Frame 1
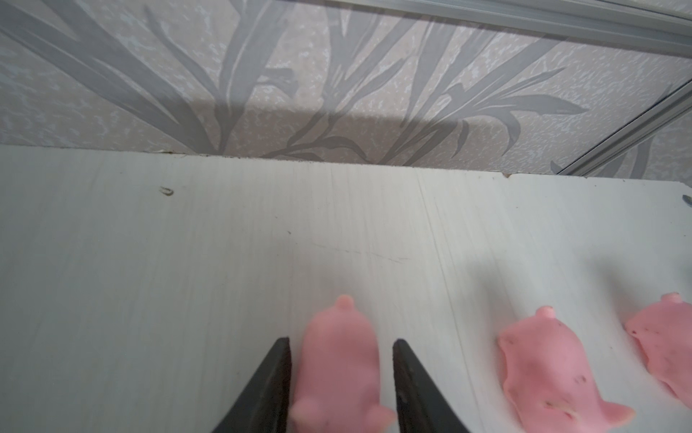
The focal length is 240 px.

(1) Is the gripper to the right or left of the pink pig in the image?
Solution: left
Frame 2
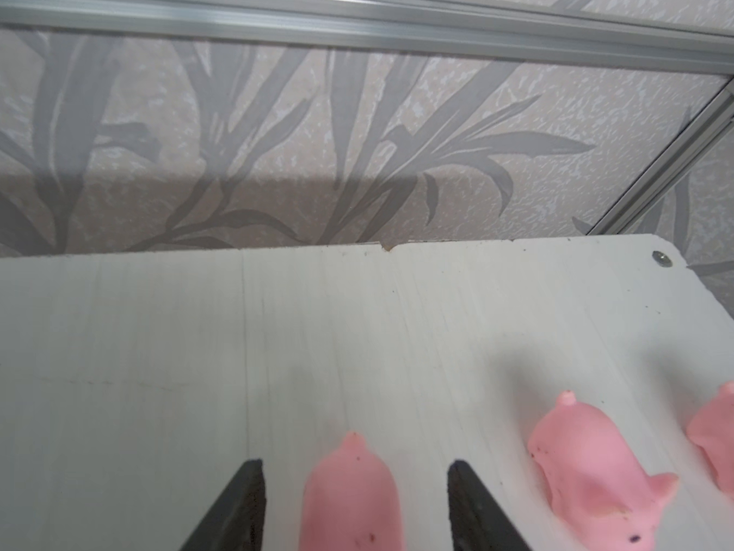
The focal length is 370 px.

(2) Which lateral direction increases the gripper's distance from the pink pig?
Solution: left
